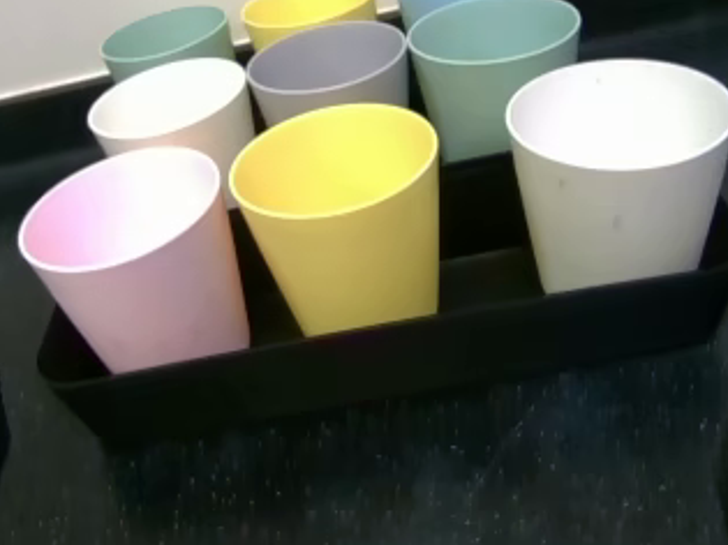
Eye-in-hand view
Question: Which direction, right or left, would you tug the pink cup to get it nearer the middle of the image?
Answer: right

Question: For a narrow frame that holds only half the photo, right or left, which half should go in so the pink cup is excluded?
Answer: right

